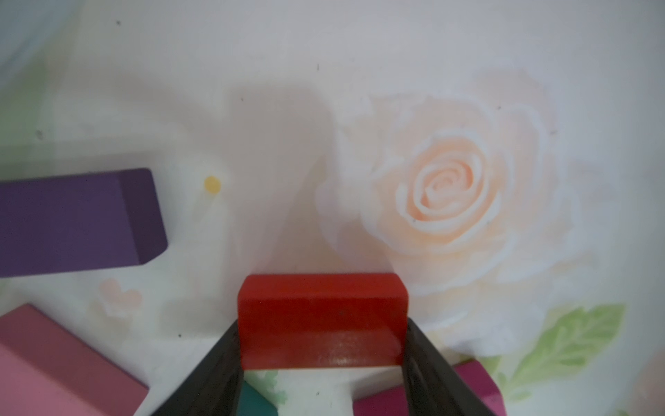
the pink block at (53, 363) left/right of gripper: Left
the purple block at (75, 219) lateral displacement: 8.0 cm left
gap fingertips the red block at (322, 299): 2.3 cm
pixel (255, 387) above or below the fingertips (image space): Below
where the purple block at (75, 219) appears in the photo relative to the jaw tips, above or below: Above
